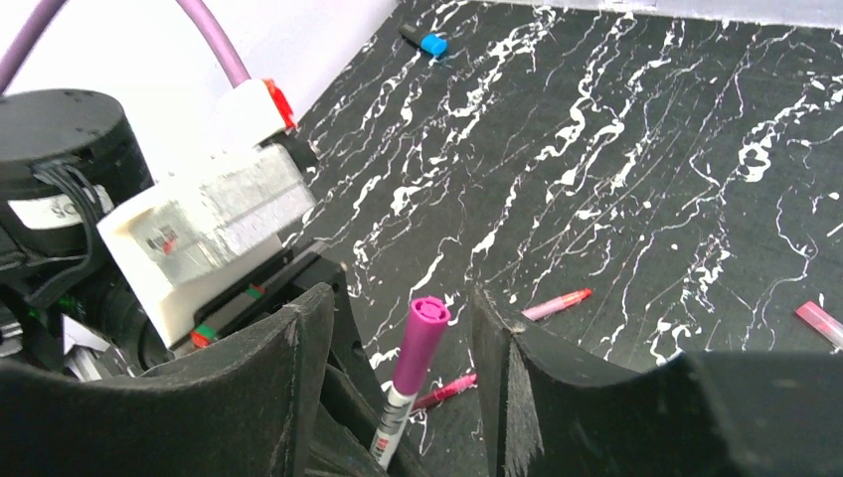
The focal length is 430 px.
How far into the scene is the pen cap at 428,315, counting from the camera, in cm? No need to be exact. 14 cm.
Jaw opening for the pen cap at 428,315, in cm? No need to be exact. 1 cm.
